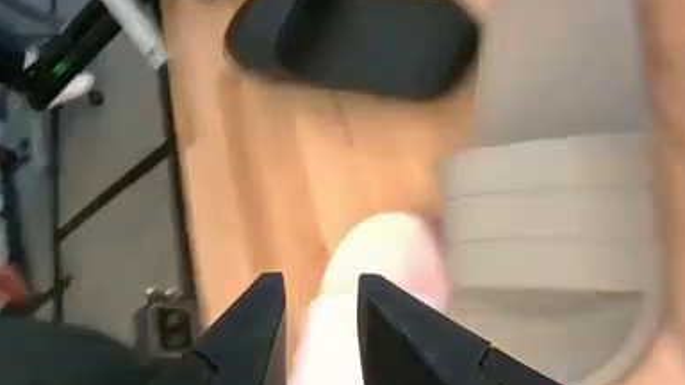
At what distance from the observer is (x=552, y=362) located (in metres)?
0.324

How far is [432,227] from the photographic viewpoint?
0.386 m

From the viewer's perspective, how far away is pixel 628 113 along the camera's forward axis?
0.336 metres

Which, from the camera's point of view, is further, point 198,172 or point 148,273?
point 148,273

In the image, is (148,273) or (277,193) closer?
(277,193)

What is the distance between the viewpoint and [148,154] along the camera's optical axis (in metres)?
2.110

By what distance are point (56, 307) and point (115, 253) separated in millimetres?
432

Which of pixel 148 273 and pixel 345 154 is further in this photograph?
pixel 148 273

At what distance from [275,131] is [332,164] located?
0.075 m

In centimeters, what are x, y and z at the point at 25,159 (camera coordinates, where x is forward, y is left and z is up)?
(269.7, 155.8, 16.4)

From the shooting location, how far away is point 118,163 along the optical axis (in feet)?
7.281

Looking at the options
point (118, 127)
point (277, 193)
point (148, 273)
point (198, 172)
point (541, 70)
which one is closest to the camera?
point (541, 70)

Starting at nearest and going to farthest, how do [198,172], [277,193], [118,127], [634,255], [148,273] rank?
[634,255]
[277,193]
[198,172]
[148,273]
[118,127]

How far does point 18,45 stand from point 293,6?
1.660 ft

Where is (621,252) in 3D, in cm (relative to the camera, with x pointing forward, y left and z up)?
(30.2, -13.7, -3.0)

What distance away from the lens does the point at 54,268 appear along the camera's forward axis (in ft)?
7.619

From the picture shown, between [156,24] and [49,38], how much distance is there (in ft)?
0.698

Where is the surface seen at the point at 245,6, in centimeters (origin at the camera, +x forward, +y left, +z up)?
(49.7, 8.5, 16.1)

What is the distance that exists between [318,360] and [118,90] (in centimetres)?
228.6

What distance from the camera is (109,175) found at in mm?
2244

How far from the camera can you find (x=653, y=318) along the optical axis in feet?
0.993

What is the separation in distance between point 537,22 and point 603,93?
65 millimetres

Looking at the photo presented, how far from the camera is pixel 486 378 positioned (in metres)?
0.068
